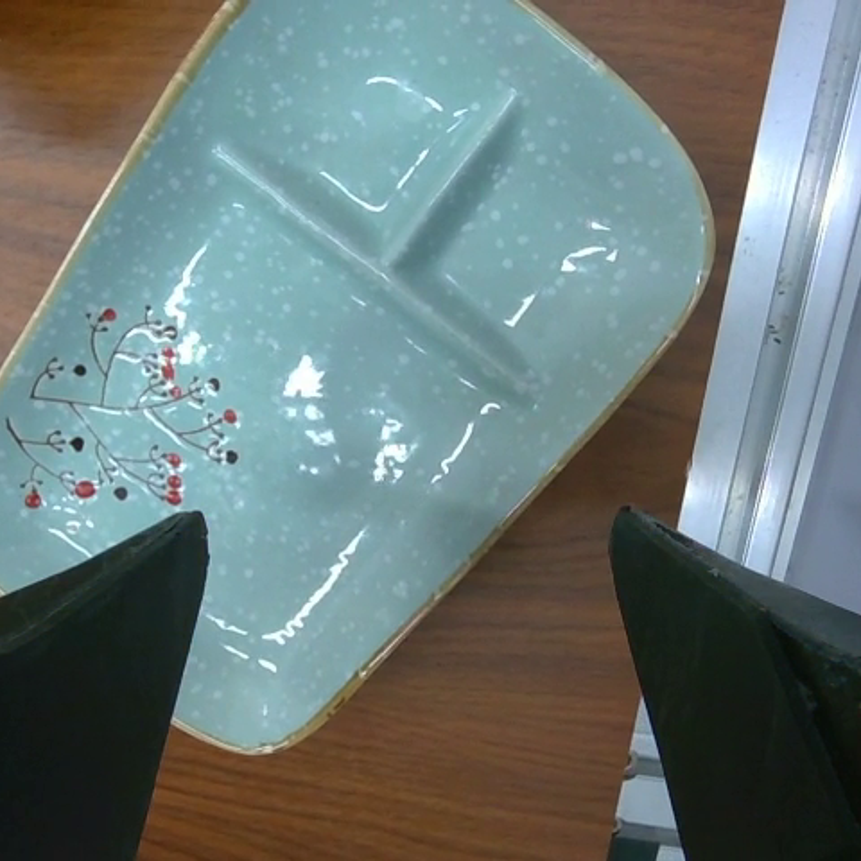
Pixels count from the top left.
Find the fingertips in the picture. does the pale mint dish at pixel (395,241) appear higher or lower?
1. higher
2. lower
1. higher
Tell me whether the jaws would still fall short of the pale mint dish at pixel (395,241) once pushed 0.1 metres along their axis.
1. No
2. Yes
1. No
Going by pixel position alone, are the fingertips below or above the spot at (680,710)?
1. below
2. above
2. above
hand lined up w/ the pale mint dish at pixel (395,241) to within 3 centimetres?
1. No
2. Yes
2. Yes
